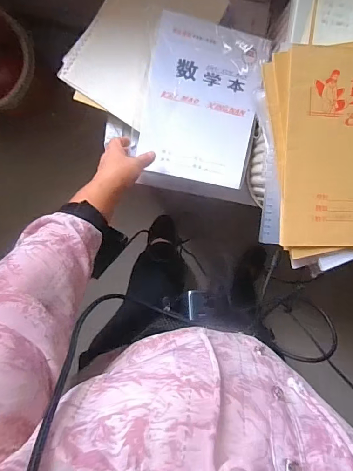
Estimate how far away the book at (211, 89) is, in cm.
59.6
